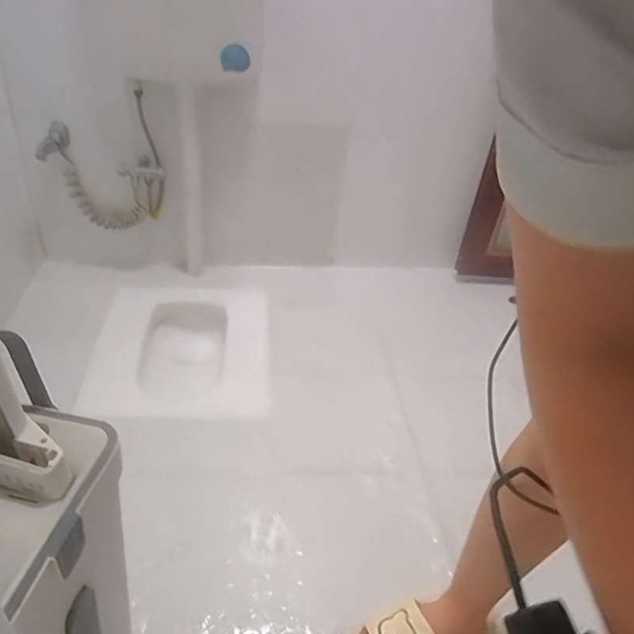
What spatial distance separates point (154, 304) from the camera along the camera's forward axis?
1378mm

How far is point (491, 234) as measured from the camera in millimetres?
1583

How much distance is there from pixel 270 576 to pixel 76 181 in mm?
1111

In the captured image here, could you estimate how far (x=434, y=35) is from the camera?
151.9 centimetres

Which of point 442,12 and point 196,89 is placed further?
point 442,12

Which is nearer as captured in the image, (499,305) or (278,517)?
(278,517)

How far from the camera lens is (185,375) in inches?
49.02

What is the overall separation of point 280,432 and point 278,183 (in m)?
0.749

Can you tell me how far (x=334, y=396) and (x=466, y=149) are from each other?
0.923 metres

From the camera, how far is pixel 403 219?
166.2 centimetres

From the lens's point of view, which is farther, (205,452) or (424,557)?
(205,452)

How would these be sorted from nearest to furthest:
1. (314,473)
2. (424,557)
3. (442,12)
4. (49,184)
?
(424,557) → (314,473) → (49,184) → (442,12)

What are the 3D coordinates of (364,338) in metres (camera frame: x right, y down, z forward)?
(0.121, 0.058, 1.401)

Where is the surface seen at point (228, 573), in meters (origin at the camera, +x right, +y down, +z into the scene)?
(-0.140, 0.404, 0.805)

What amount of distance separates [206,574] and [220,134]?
111.6 cm

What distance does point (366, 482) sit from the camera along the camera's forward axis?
97.2cm

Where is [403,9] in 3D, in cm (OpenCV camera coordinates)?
(22.4, -81.7, 145.8)

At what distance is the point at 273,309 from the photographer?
1.442 m

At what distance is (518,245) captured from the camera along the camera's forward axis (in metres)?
0.246

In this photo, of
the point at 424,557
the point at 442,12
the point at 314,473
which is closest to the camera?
the point at 424,557

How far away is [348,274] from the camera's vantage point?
1.587 m

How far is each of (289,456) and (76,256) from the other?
0.874 meters

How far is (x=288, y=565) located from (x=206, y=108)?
1137 mm
